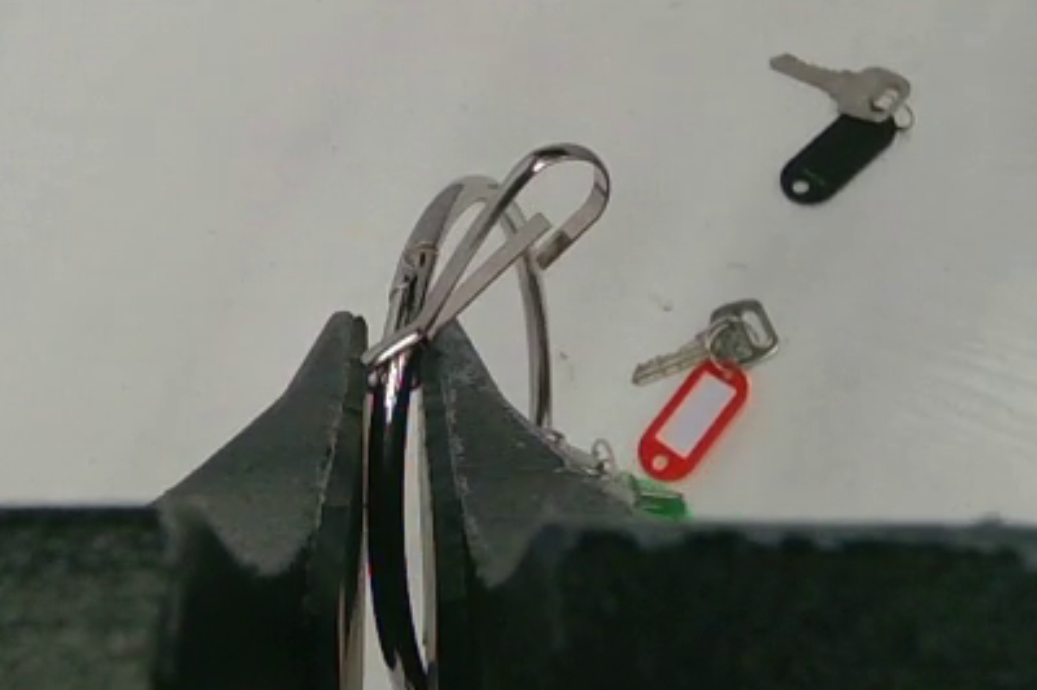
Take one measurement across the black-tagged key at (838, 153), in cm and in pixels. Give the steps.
Actual span ≈ 4.2 cm
Edge pixels: (788, 198), (874, 122)
Span in the image = sqrt((874 - 788)^2 + (198 - 122)^2) = 115 px
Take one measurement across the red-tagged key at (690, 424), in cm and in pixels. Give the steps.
Actual span ≈ 4.7 cm
Edge pixels: (652, 473), (735, 367)
Span in the image = sqrt((735 - 652)^2 + (473 - 367)^2) = 135 px
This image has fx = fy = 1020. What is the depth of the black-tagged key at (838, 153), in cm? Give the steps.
Distance = focal length * actual span / span in the image = 1020 * 4.2 / 115 = 37.3 cm
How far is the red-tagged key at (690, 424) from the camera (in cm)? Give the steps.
Distance = focal length * actual span / span in the image = 1020 * 4.7 / 135 = 35.5 cm
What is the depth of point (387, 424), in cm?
12.3
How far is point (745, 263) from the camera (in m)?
0.375
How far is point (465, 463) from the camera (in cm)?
9.0
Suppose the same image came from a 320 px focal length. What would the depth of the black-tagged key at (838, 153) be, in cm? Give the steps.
Distance = focal length * actual span / span in the image = 320 * 4.2 / 115 = 11.7 cm
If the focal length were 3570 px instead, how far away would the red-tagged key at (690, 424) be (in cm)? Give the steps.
Distance = focal length * actual span / span in the image = 3570 * 4.7 / 135 = 124.3 cm
